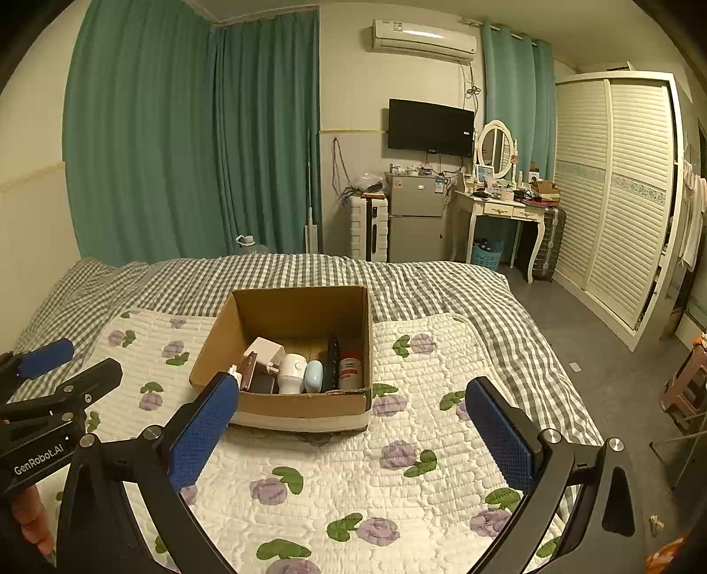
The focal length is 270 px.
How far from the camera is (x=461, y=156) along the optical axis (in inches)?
79.91

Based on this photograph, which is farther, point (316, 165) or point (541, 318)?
point (316, 165)

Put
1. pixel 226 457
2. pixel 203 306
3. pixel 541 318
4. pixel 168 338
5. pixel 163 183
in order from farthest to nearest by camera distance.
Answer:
pixel 541 318, pixel 163 183, pixel 203 306, pixel 168 338, pixel 226 457

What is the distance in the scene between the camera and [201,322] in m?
0.482

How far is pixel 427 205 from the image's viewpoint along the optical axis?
6.256 feet

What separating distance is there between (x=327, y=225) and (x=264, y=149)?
0.902m

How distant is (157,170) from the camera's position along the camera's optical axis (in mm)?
1211

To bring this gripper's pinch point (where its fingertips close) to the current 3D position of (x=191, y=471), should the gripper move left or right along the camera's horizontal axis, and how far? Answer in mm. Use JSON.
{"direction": "left", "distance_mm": 52}

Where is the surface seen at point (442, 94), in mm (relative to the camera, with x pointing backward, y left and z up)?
(-1763, -762, 1727)

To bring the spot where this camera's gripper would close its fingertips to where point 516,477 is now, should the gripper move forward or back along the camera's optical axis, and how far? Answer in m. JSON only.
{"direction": "back", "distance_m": 0.072}

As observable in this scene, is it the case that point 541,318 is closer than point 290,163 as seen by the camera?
Yes

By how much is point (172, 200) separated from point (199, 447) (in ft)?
6.229

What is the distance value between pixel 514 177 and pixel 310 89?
6.355 ft

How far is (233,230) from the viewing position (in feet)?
7.597

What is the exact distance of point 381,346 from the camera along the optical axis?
17.93 inches

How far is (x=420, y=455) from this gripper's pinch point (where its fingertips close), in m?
0.240

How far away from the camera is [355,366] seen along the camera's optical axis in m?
0.388

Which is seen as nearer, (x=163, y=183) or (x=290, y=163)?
(x=163, y=183)

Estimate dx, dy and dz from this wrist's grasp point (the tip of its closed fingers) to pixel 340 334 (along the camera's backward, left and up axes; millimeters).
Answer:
(-340, 24, -28)

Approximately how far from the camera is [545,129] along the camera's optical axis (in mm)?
1745

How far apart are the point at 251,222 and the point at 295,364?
89.50 inches

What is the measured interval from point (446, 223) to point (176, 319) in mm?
2232

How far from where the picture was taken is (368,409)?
11.79 inches

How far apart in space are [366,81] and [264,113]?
35.39 inches

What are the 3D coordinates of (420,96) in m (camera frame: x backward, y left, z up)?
(-1.786, -0.559, 1.673)

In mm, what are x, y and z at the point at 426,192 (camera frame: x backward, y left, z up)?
(-1862, -541, 766)

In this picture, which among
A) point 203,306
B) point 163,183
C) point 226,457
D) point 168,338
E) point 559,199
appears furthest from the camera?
point 559,199
